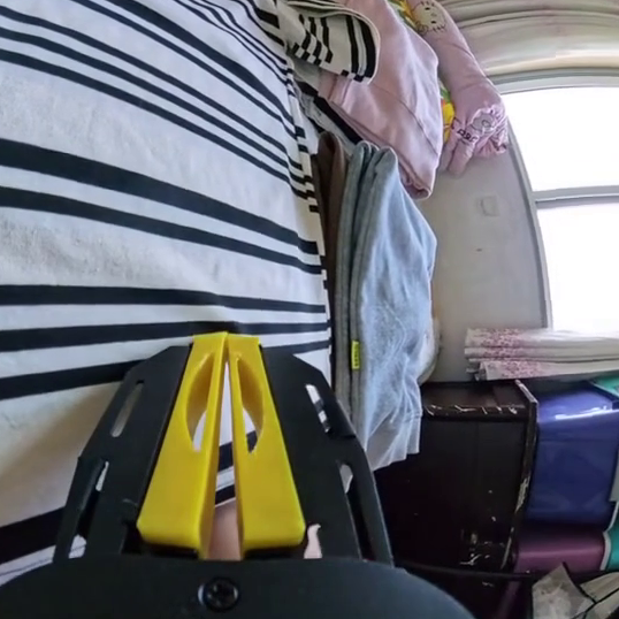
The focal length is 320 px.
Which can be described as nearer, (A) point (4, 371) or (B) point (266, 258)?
(A) point (4, 371)

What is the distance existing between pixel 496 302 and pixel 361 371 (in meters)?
1.942

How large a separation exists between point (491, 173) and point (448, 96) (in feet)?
2.361

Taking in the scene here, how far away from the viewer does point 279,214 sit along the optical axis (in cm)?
30.3

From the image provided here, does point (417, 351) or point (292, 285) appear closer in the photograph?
point (292, 285)

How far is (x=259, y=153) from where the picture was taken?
288 millimetres

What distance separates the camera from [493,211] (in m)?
1.990

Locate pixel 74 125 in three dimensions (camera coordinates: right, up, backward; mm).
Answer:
(-113, 100, -123)

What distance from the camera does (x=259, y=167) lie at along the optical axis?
28.4cm

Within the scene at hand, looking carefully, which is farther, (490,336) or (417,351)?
(490,336)

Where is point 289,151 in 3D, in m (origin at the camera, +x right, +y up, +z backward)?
(-0.017, 0.187, -0.365)

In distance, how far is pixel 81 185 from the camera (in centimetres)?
12.6

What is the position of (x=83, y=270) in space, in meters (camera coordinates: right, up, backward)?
(-0.102, 0.020, -0.124)

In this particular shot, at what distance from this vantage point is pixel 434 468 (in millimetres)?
1253

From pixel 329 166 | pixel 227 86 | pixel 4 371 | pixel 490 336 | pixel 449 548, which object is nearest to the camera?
pixel 4 371

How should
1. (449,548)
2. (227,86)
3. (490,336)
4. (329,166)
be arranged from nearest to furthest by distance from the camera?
(227,86), (329,166), (449,548), (490,336)

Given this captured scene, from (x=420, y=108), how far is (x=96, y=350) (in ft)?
2.313

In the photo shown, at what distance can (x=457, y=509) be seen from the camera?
1.170m

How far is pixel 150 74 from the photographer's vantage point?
17.4 centimetres

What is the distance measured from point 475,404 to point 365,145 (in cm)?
121.3

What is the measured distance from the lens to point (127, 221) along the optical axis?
5.90 inches

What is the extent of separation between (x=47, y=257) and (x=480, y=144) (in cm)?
226.9

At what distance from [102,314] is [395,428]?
1.627ft
